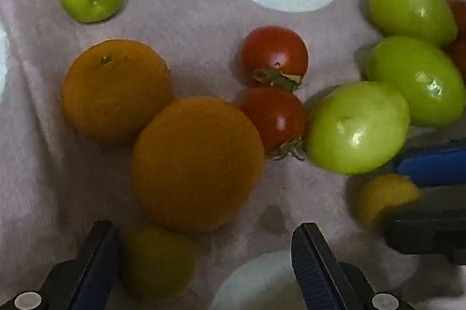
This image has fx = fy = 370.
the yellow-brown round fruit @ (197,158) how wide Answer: 0.040 meters
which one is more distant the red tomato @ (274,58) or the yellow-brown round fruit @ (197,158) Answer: The red tomato
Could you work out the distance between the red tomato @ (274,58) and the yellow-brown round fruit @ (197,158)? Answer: 0.061 meters
